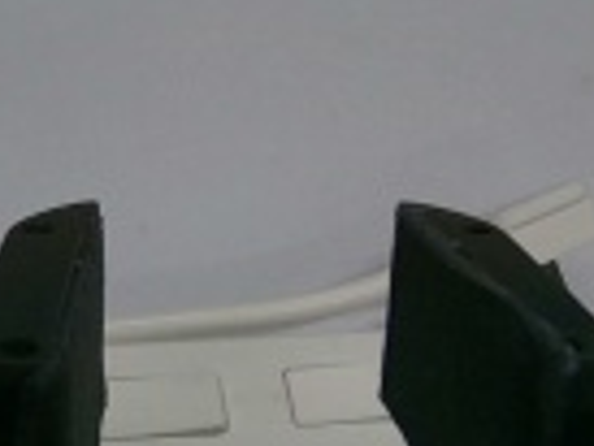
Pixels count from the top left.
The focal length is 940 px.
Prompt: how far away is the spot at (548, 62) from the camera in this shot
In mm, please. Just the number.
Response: 336

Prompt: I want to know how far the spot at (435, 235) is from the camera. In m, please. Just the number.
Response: 0.102

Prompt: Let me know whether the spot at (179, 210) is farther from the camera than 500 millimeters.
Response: No

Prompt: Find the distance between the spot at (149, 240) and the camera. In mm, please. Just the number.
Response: 255

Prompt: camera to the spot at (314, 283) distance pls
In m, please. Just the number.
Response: 0.260

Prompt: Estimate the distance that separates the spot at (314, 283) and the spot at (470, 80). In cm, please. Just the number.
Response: 10.3

